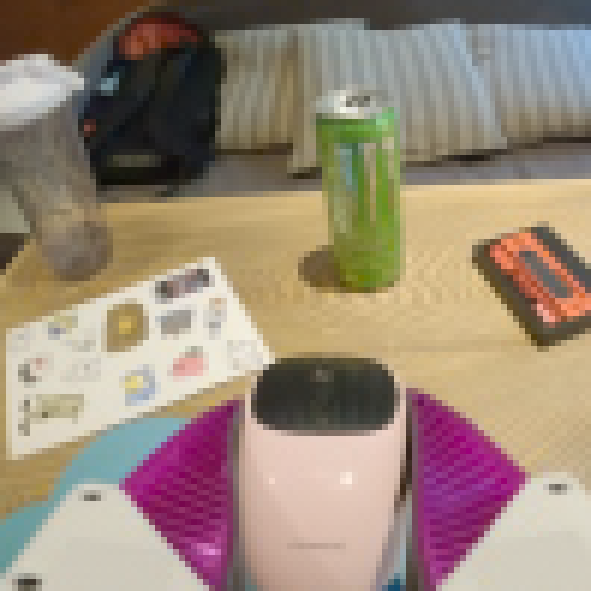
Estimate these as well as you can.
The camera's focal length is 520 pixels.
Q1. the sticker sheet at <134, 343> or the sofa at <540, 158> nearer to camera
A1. sticker sheet

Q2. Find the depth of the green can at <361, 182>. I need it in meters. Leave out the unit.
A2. 0.356

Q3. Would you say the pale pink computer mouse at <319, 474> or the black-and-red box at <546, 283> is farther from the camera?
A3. black-and-red box

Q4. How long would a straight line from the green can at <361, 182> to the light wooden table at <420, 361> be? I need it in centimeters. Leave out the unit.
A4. 13.2

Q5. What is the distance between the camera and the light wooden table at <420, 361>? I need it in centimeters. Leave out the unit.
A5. 35.7

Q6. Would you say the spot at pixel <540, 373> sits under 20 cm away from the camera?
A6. No.

